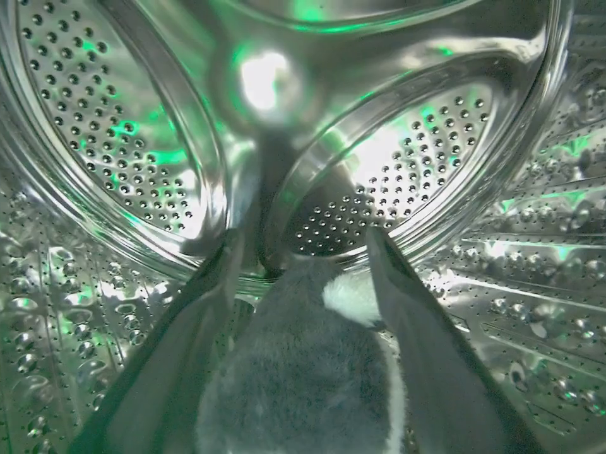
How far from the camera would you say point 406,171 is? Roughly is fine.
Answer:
around 34 centimetres
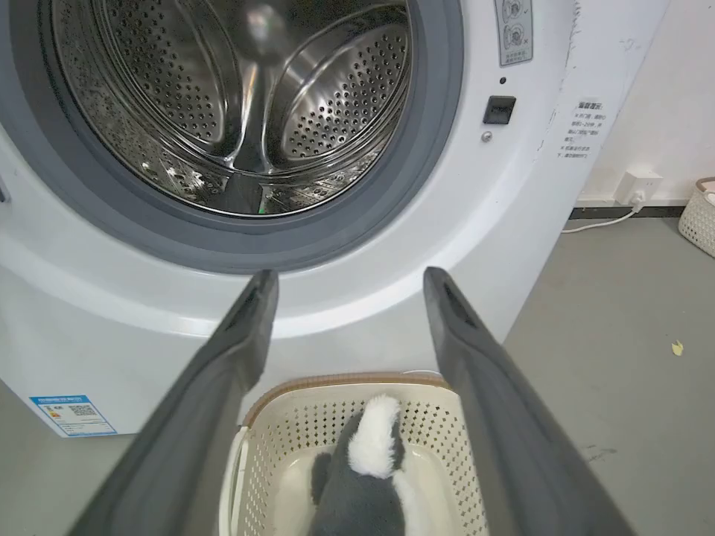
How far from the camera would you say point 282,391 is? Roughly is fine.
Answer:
around 45 centimetres
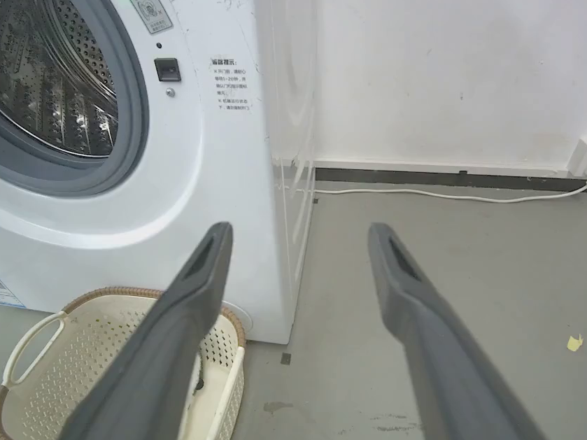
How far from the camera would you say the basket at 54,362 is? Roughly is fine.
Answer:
around 49 centimetres
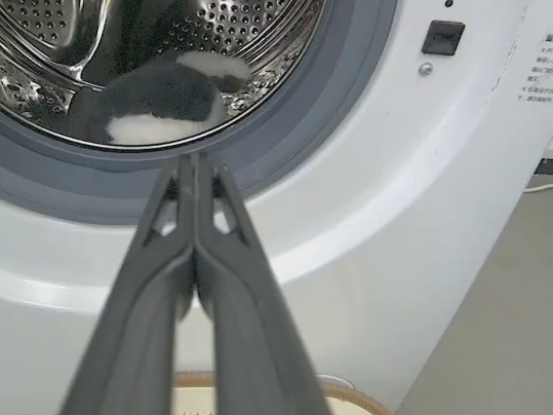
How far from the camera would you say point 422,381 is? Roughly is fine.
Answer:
around 71 centimetres
